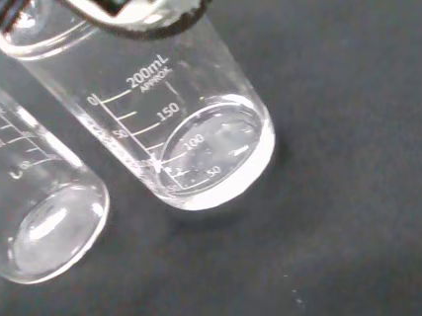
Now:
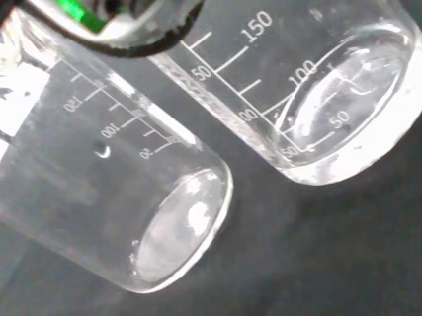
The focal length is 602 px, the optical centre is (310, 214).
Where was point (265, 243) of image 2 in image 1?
[145, 249]
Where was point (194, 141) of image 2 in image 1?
[76, 162]
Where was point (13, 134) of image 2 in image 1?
out of view
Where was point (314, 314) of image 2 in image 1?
[191, 302]
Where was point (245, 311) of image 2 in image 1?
[132, 300]
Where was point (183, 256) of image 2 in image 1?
[67, 254]
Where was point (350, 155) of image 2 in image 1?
[217, 193]
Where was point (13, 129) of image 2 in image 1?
out of view
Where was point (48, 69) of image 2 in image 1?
out of view
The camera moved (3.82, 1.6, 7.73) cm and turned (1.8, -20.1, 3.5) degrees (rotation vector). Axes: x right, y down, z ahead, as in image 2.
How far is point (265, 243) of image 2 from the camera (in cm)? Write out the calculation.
Same point in image 1: (145, 249)
Lens distortion: small
Without the rotation = (145, 249) rotated by (-1.8, 20.1, -3.5) degrees = (363, 270)
Parallax in x = 363 - 265 = 98 px
Pixels from centre = 363 - 310 = 53 px
Depth = (focal length * move right - pixels from centre * move ahead) / parallax = (602 * 3.82 - 53 * 7.73) / 98 = (2299.64 - 409.69) / 98 = 1889.95 / 98 = 19.3 cm
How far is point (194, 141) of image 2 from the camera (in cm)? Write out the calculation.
Same point in image 1: (76, 162)
Lens distortion: small
Without the rotation = (76, 162) rotated by (-1.8, 20.1, -3.5) degrees = (296, 191)
Parallax in x = 296 - 194 = 102 px
Pixels from centre = 296 - 310 = -14 px
Depth = (focal length * move right - pixels from centre * move ahead) / parallax = (602 * 3.82 - (-14) * 7.73) / 102 = (2299.64 - (-108.22)) / 102 = 2407.86 / 102 = 23.6 cm
